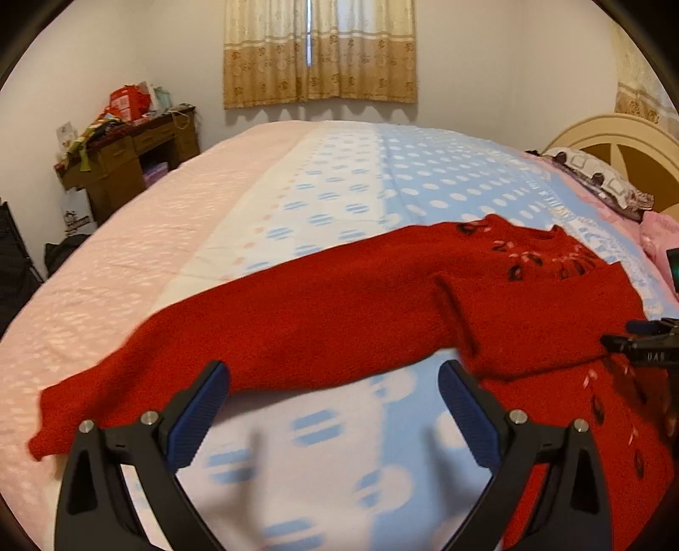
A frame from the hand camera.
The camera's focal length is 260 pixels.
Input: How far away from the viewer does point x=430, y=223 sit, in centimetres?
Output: 32.4 cm
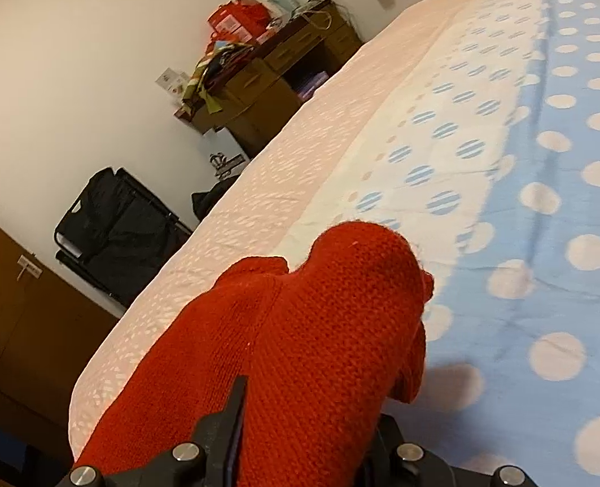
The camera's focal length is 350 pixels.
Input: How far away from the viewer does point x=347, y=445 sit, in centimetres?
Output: 6.4 cm
